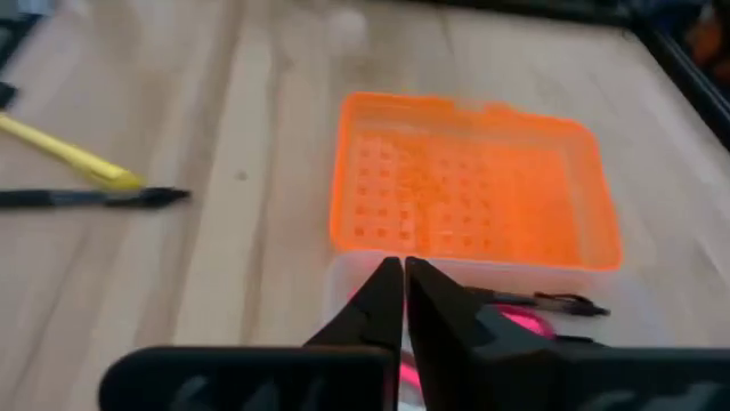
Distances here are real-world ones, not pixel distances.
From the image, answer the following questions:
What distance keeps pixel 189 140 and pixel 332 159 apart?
118 mm

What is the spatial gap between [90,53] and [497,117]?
0.379 meters

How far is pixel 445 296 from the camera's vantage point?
0.076 m

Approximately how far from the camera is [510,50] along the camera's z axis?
45.9cm

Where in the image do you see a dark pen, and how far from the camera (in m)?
(551, 303), 0.261 m

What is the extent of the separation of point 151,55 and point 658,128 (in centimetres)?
54.5

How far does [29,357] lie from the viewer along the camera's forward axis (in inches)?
7.94

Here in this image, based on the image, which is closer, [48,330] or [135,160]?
[48,330]

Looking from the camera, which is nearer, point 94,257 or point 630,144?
point 94,257

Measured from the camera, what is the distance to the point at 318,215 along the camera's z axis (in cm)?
28.1

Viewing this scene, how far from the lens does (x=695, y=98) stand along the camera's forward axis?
0.446 m

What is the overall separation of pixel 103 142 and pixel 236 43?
0.169 meters

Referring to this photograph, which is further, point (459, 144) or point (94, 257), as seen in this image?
point (459, 144)

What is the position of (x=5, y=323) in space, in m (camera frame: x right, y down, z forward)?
(-0.207, 0.066, 0.209)

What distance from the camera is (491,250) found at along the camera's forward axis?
278mm

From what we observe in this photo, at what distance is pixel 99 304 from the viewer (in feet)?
0.729

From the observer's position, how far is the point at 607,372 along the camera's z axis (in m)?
0.033

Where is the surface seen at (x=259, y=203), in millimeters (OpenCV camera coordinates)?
(-81, -3, 279)
